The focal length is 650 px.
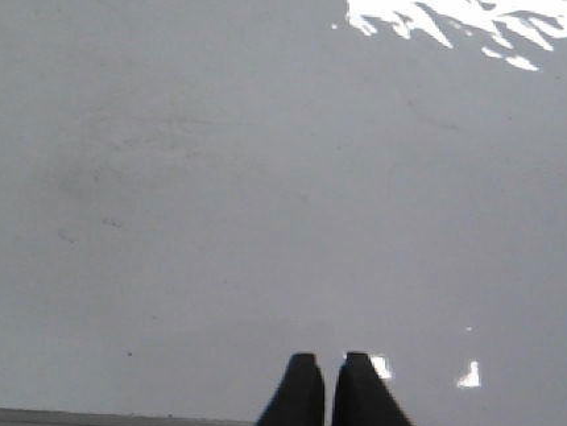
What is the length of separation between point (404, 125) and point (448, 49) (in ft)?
0.081

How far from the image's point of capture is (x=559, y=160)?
0.169 metres

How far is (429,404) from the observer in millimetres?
162

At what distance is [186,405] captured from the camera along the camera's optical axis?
165 mm

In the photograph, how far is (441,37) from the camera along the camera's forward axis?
17.4 cm

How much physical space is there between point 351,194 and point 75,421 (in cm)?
8.7

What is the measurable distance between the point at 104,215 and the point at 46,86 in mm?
38

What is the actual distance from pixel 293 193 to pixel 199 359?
4.9cm

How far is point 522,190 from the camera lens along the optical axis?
0.168 m

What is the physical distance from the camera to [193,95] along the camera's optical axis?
17.5 centimetres

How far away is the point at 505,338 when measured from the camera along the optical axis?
16.4 cm

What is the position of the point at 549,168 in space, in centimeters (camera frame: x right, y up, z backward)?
(7.1, 1.2, -16.9)

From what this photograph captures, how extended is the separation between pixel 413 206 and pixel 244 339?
5.6cm

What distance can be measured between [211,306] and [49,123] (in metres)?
0.064

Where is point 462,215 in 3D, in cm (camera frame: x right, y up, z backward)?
(4.7, -0.1, -16.8)

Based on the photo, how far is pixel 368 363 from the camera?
106mm

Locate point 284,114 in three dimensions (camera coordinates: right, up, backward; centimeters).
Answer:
(0.0, 2.6, -17.4)

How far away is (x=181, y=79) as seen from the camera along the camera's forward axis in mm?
176
